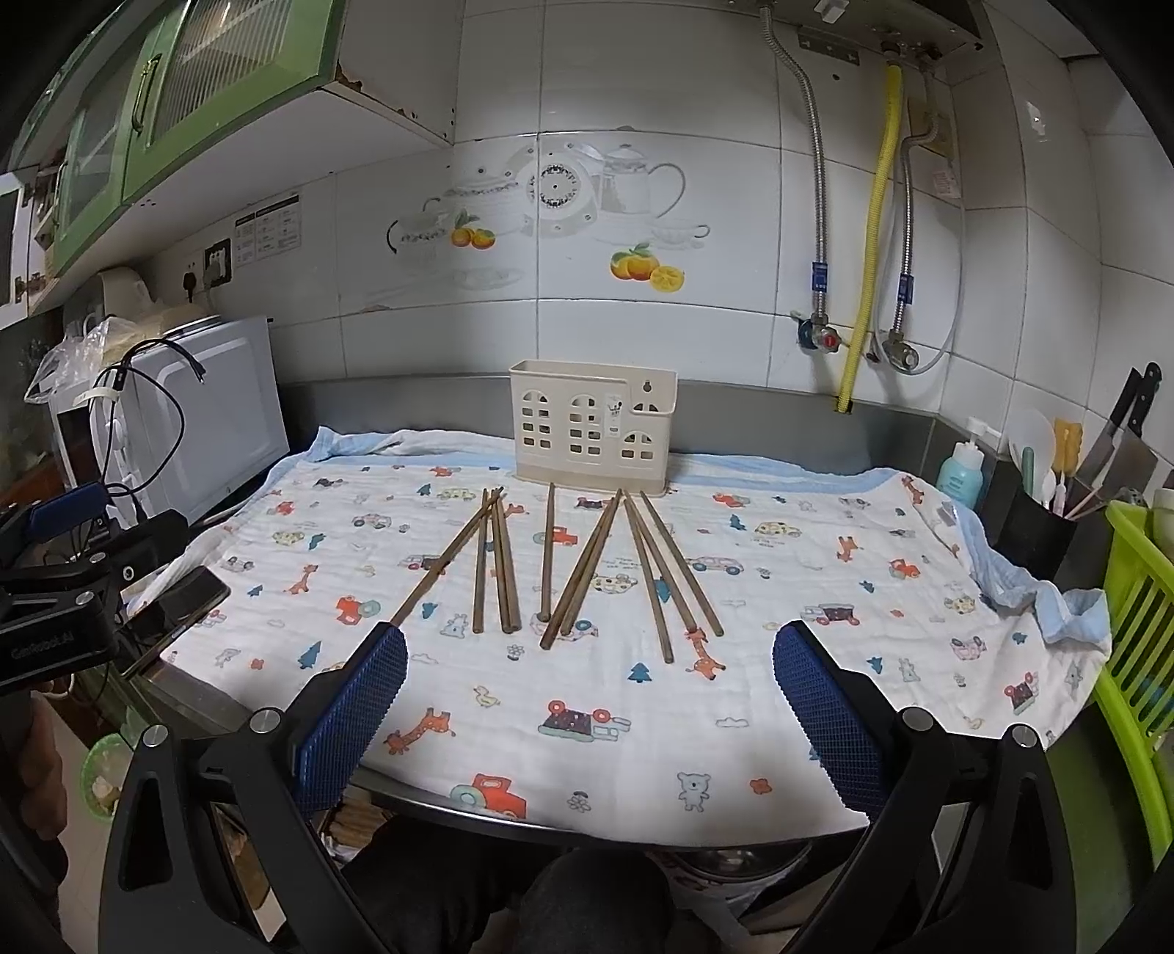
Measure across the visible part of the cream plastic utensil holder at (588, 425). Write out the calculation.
Real size ~ 18.7 cm
Edges: (514, 420), (669, 433)
Apparent size = sqrt((669 - 514)**2 + (433 - 420)**2) = 156 px
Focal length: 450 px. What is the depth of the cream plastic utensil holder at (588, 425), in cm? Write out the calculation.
Depth = focal length * real size / apparent size = 450 * 18.7 / 156 = 53.9 cm
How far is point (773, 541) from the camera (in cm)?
45.7
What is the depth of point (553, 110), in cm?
44.6
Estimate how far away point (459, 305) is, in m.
0.596
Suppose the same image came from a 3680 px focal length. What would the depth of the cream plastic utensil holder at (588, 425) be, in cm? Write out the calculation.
Depth = focal length * real size / apparent size = 3680 * 18.7 / 156 = 441.1 cm
